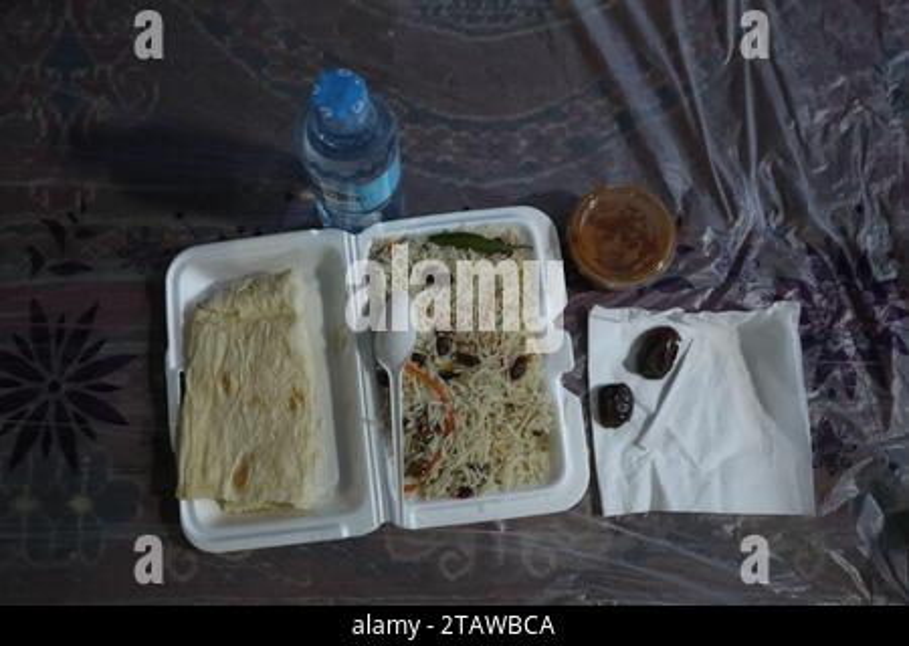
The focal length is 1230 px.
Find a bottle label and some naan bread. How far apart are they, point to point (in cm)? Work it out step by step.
Bottle label: at (360, 192), depth ≈ 80.6 cm
Naan bread: at (253, 400), depth ≈ 83.0 cm
Offset across the image ≈ 15.6 cm
Depth offset = 83.0 − 80.6 = 2.4 cm
Total distance = √(offset across the image² + depth offset²) = √(15.6² + 2.4²) = 15.8 cm
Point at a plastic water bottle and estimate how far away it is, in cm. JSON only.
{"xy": [352, 152], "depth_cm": 79.7}
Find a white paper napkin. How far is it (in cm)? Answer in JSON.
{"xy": [705, 414], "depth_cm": 85.6}
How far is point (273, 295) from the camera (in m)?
0.84
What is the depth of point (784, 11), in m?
0.92
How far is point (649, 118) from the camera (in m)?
0.91
